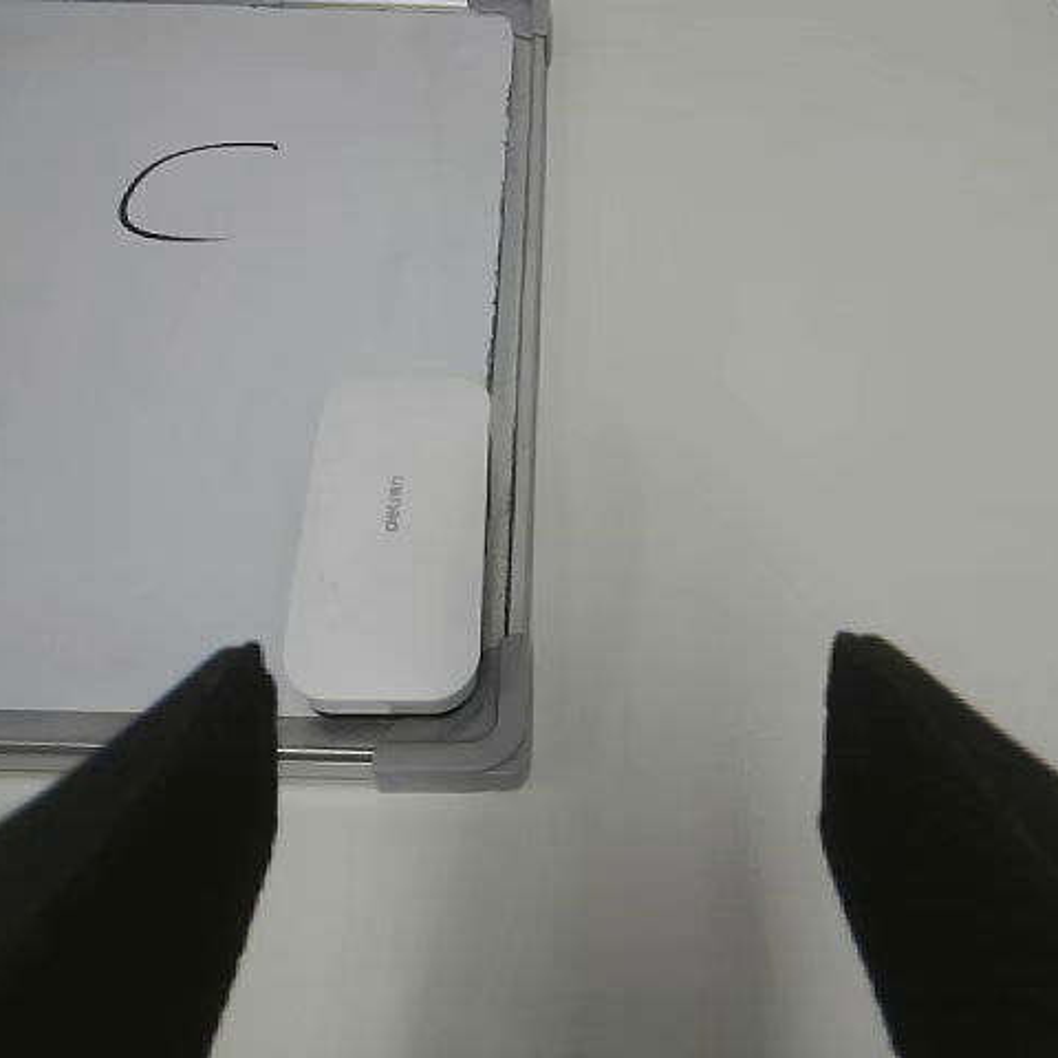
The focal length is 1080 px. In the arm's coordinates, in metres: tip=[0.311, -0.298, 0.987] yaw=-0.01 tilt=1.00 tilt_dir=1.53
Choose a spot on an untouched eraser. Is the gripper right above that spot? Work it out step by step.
Untouched eraser: at (389, 571)
Going straight down, the gripper lands at: (504, 1003)
Offset right in the image ≈ -0.038 m
Offset up in the image ≈ 0.121 m
Image right, in the arm's axes = (cos(yaw), sin(yaw)) = (cos(-0.01), sin(-0.01)) = (1.000, -0.010)
Image up, in the arm's axes = (-sin(yaw), cos(yaw)) = (0.010, 1.000)
Move = offset right × image right + offset up × image up = -0.038 × (1.000, -0.010) + 0.121 × (0.010, 1.000) = (-0.037, 0.121) m
New position = tip + move = (0.311, -0.298) + (-0.037, 0.121) = (0.274, -0.177) m
Distance to move = √((-0.037)² + 0.121²) = 0.127 m
Lined up (within 0.02 m)? 0.127 ≥ 0.02, so no
